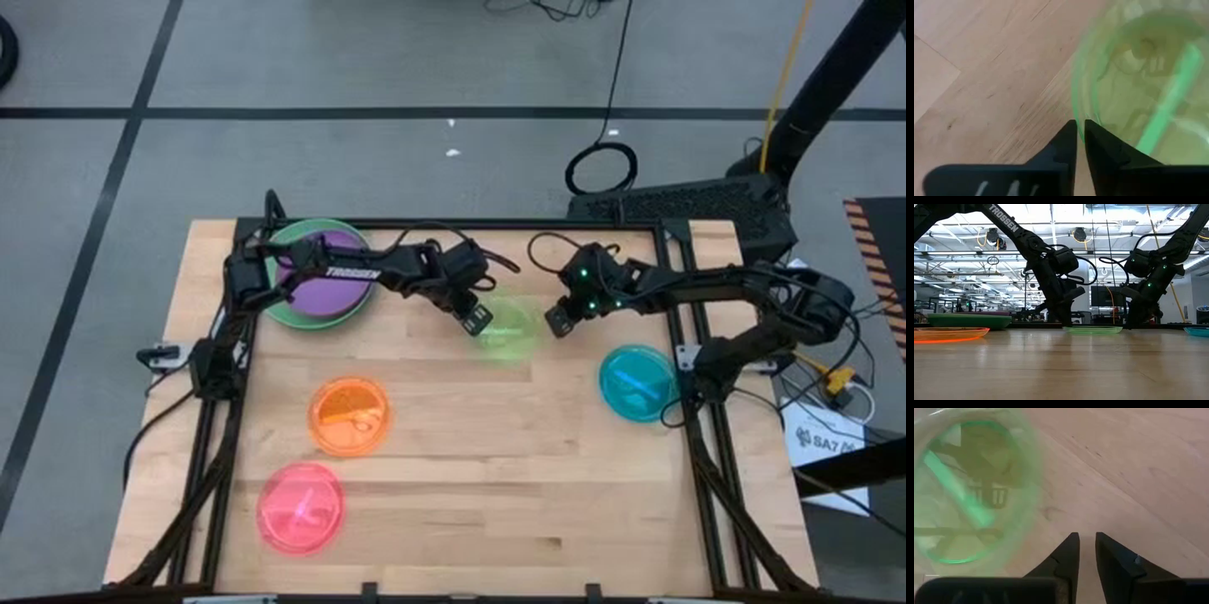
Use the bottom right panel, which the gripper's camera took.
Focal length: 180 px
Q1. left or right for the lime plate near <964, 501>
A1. left

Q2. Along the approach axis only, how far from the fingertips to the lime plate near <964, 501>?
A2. 2 inches

